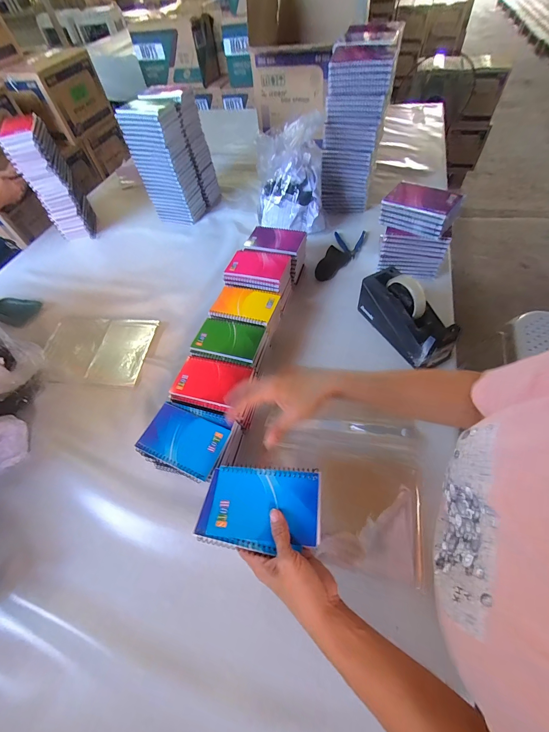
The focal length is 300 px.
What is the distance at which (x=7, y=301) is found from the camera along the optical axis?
2.442 ft

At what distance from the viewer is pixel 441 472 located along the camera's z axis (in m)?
0.458

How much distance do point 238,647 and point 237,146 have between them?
150.6 cm

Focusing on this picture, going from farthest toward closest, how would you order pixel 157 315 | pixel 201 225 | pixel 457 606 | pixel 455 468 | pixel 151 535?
pixel 201 225, pixel 157 315, pixel 151 535, pixel 455 468, pixel 457 606

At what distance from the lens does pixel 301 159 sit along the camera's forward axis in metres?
0.744

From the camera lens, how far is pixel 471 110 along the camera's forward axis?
5.753 ft

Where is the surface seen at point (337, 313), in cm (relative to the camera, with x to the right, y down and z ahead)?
(14.3, -11.9, 67.9)

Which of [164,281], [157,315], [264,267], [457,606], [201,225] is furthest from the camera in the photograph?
[201,225]

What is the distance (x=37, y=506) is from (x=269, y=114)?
1.258 m

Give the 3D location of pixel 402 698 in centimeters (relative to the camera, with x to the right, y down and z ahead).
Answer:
(11.3, 29.2, 26.1)

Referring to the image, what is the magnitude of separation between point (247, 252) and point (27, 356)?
1.607ft

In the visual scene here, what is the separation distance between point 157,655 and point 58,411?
0.446 meters

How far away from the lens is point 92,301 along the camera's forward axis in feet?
2.467

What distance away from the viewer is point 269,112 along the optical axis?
39.42 inches

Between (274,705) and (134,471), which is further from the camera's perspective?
(134,471)

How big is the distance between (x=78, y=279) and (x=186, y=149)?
0.461 meters

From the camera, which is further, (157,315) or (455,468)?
(157,315)

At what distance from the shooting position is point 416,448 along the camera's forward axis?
481 mm

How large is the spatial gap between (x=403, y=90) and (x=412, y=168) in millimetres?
1643

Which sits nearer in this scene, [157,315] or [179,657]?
[179,657]

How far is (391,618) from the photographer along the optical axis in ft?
1.184

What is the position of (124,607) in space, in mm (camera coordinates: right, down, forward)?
(-206, 331, 406)

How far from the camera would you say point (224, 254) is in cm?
81.2
